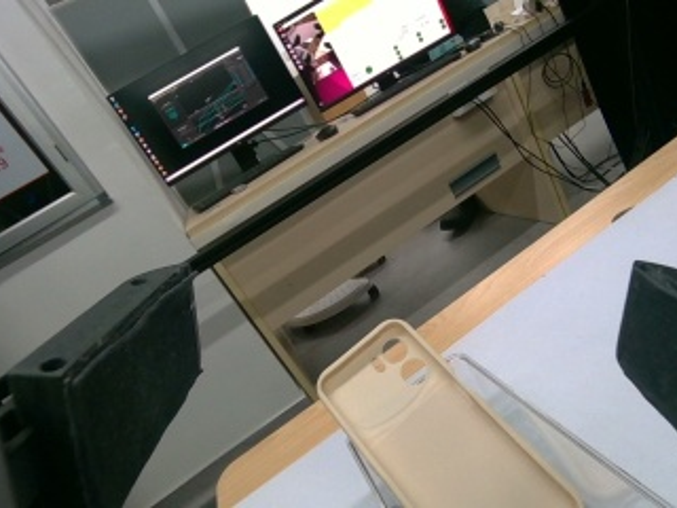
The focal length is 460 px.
Prompt: Distance from camera to the case at [438, 422]: does it exceed 0.57 m?
1. No
2. Yes
Response: 1

Prompt: The spot at pixel [383, 68] further away than the spot at pixel [331, 369]?
1. Yes
2. No
Response: 1

Prompt: How far is the spot at pixel [383, 68] to the case at [438, 422]?
1. 1.7 m
2. 0.7 m
3. 2.7 m
4. 1.1 m
Response: 1

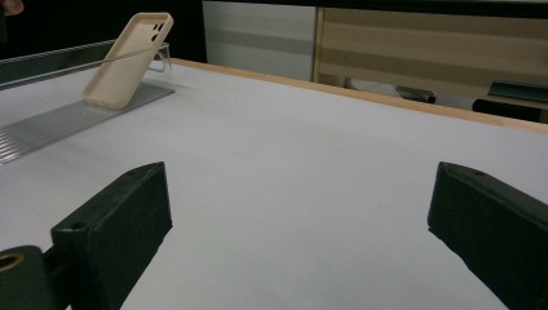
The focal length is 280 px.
Prompt: Distance from camera to the spot at pixel [451, 35]: does it exceed 3 m?
1. Yes
2. No
Response: 2

Prompt: The spot at pixel [477, 83] further away than the spot at pixel [352, 47]?
1. Yes
2. No
Response: 2

Prompt: How far is the spot at pixel [451, 35] to the spot at pixel [482, 167]?
1. 1.2 m
2. 4.3 m
3. 2.2 m
Response: 1

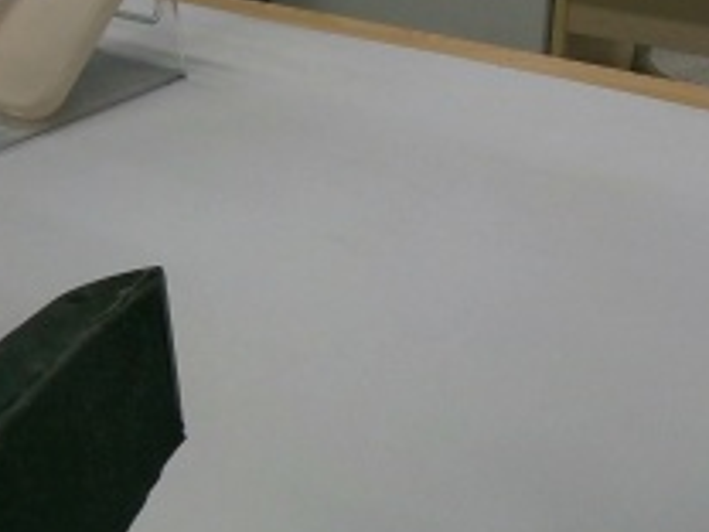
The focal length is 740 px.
Prompt: Distance from camera to the spot at pixel [144, 329]: does it exceed 0.2 m?
1. Yes
2. No
Response: 2

Prompt: The spot at pixel [42, 414] further away than the spot at pixel [250, 315]?
1. Yes
2. No
Response: 2

Prompt: How far is the spot at pixel [356, 80] to the spot at pixel [250, 315]? Round it.
Response: 0.2 m.

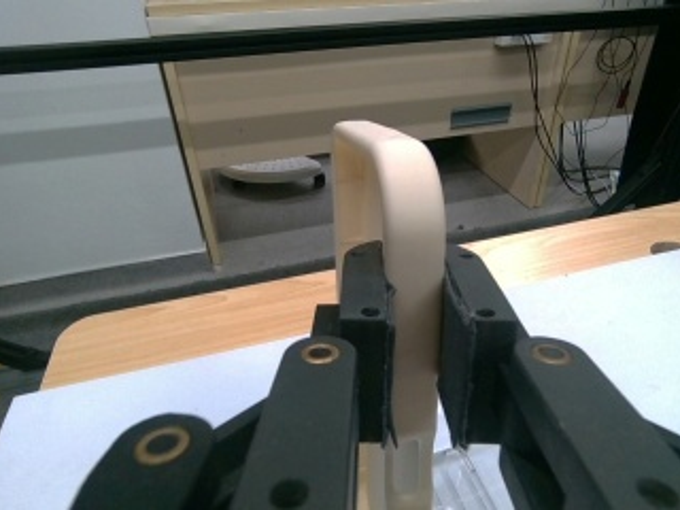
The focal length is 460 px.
Prompt: Distance from camera to the case at [404, 213]: does it exceed 0.05 m?
1. Yes
2. No
Response: 1

Prompt: The spot at pixel [158, 94] further away than the spot at pixel [372, 370]?
1. Yes
2. No
Response: 1

Prompt: How far is the case at [404, 213] to the spot at pixel [60, 115]?
1. 1.3 m
2. 2.7 m
Response: 1

